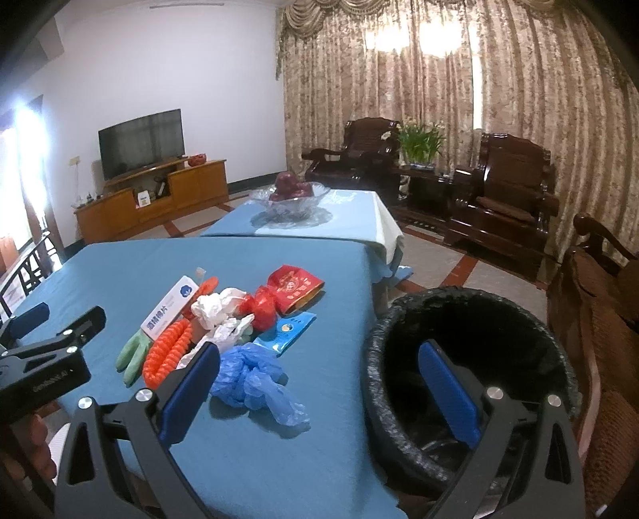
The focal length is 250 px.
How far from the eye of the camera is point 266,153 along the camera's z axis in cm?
362.6

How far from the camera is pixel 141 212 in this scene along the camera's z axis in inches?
90.41

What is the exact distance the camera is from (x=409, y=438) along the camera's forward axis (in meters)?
0.185

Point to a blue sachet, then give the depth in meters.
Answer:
(288, 329), 0.360 meters

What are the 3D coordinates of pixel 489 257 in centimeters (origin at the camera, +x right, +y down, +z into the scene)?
(129.5, -11.1, 154.5)

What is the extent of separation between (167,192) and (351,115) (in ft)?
8.501

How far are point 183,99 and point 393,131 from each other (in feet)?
8.881

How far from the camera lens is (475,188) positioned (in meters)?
1.550

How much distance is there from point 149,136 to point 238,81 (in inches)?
62.61

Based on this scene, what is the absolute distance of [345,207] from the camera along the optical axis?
2.908 ft

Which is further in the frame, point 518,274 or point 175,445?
point 518,274

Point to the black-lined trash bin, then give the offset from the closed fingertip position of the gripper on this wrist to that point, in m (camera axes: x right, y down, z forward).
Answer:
(471, 319), offset (0.270, 0.049, 0.242)

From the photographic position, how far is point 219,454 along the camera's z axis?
0.195 m

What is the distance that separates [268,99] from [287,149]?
3.204 feet

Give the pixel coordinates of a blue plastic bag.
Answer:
[251, 375]

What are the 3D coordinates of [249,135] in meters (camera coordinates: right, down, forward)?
(-1.084, -2.124, 3.269)

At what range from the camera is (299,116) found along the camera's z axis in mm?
3314

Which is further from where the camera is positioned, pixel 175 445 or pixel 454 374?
pixel 175 445

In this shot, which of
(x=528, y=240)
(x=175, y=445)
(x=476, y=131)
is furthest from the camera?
(x=476, y=131)

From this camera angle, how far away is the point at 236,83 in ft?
8.848
